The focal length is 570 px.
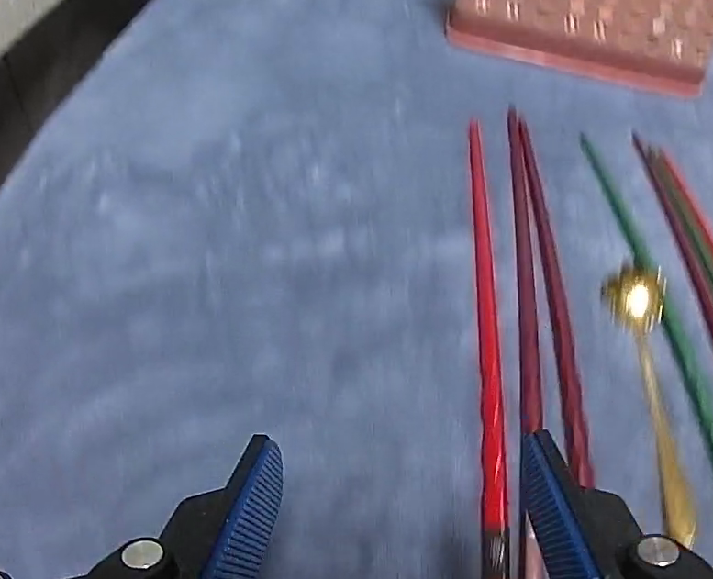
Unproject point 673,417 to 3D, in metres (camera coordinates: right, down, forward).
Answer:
(0.123, 0.051, 0.192)

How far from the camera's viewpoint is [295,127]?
0.928ft

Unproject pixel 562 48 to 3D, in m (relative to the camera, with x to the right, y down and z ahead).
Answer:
(0.130, -0.156, 0.322)

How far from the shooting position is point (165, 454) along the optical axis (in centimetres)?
18.2

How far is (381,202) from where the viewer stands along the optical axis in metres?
0.252

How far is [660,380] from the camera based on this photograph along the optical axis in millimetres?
202

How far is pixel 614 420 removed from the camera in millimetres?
192

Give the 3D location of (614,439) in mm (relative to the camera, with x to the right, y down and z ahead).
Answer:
(95, 56, 188)

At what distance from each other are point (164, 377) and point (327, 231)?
0.092m

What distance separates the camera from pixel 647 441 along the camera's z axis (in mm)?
187

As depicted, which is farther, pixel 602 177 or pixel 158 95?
pixel 158 95

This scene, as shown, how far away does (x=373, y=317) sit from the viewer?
21.6 cm

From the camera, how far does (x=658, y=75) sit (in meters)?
0.322

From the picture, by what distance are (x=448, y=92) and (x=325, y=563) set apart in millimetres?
253

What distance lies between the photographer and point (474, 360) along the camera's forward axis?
0.678 ft

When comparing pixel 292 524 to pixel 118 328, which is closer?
pixel 292 524

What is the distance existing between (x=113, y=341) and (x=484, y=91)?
24.0 cm

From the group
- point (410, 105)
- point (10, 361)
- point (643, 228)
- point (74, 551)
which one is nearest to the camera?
point (74, 551)

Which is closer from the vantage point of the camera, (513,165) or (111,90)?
(513,165)

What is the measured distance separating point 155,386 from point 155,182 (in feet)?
0.359

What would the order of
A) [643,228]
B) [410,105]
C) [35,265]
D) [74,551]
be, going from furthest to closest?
1. [410,105]
2. [643,228]
3. [35,265]
4. [74,551]

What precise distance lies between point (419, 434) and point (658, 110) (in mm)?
269

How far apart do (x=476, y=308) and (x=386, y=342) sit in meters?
0.040
